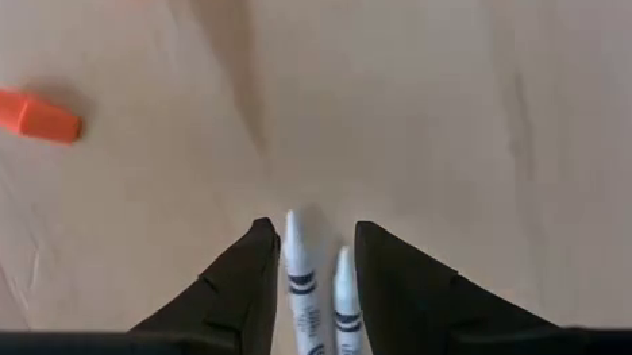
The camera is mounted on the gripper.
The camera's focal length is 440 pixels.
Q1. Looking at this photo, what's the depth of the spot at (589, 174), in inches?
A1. 5.4

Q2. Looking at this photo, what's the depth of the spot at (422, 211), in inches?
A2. 5.3

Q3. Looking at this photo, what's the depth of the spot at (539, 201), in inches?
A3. 5.4

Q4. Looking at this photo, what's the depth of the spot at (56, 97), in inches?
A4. 4.5

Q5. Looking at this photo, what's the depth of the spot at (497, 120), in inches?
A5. 5.1

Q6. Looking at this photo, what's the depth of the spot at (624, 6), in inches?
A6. 4.8

